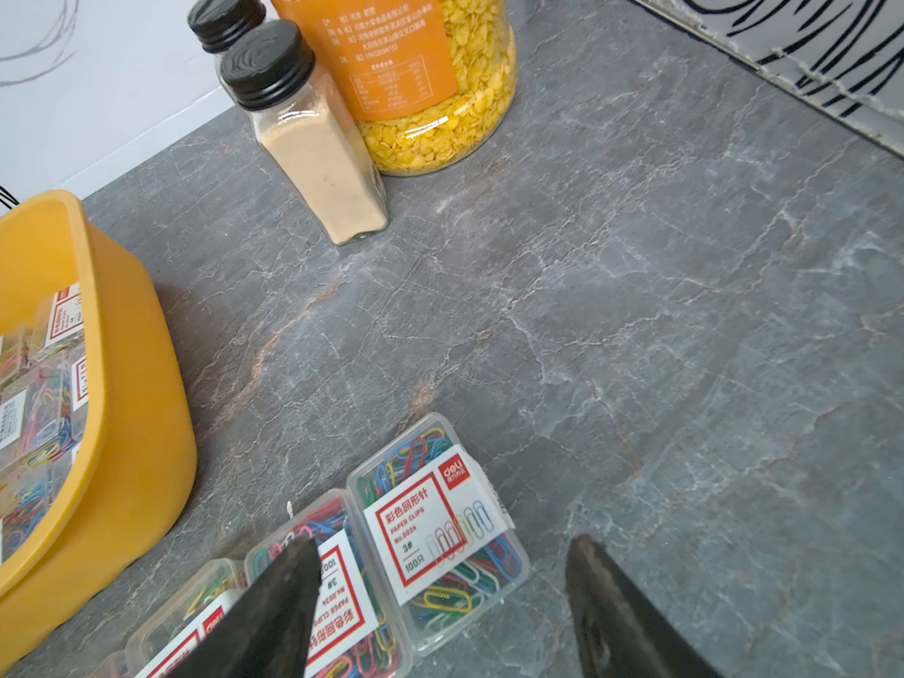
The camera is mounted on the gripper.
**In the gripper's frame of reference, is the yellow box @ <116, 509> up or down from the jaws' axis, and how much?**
Shift 49 mm down.

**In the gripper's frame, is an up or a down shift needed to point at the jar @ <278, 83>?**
It's up.

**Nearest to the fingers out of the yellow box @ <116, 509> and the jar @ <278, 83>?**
The yellow box, it's closer.

